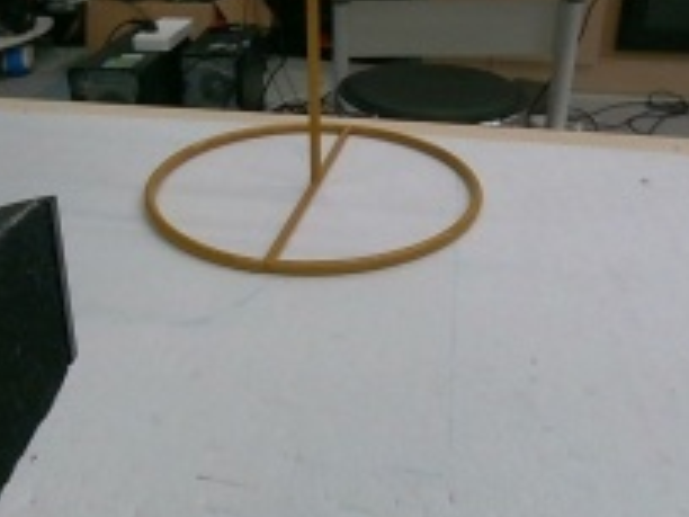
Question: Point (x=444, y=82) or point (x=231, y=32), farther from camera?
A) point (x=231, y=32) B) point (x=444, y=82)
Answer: A

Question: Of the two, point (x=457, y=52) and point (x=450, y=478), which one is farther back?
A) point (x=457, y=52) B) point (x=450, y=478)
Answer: A

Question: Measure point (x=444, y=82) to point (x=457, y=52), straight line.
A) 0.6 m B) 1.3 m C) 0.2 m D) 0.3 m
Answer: A

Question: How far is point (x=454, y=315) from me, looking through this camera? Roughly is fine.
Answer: 0.3 m

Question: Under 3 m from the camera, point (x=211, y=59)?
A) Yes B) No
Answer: A

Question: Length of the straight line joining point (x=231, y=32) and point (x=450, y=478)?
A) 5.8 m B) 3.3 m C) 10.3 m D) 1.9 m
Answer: D

